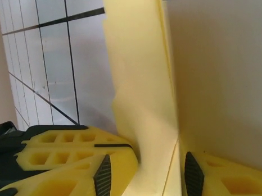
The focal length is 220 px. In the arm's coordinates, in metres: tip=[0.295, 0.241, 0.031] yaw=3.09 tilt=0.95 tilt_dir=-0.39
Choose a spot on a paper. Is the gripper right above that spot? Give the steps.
Paper: pixel (138, 69)
Spot straight below the gripper: (181, 150)
Offset right in the image ≈ -0.030 m
Offset up in the image ≈ 0.037 m
Image right, in the arm's axes = (cos(yaw), sin(yaw)) = (cos(3.09), sin(3.09)) = (-0.999, 0.052)
Image up, in the arm's axes = (-sin(yaw), cos(yaw)) = (-0.052, -0.999)
Move = offset right * image right + offset up * image up = -0.030 * (-0.999, 0.052) + 0.037 * (-0.052, -0.999) = (0.028, -0.039) m
New position = tip + move = (0.295, 0.241) + (0.028, -0.039) = (0.323, 0.202) m
Length of the move = sqrt(0.028^2 + (-0.039)^2) = 0.048 m
Lined up (within 0.02 m)? 0.048 >= 0.02, so no
